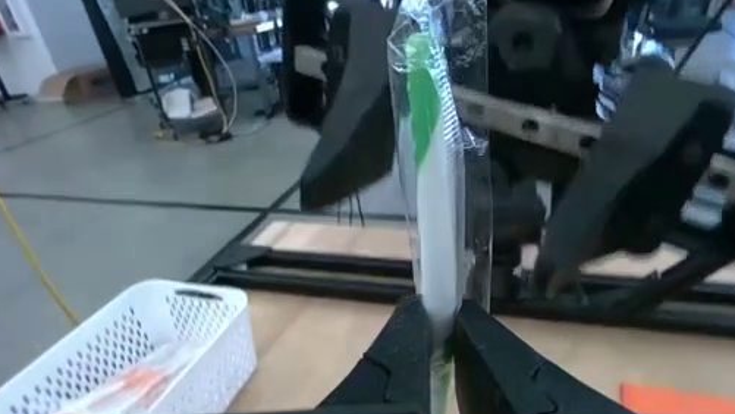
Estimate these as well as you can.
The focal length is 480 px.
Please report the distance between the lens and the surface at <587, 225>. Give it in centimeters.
11.7cm
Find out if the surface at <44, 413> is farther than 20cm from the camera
yes
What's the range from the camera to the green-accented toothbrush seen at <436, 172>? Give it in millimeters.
97mm
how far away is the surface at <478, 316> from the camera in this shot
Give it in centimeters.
9.2cm
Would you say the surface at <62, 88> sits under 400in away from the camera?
yes
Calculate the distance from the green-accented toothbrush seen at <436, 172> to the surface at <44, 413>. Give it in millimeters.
472mm
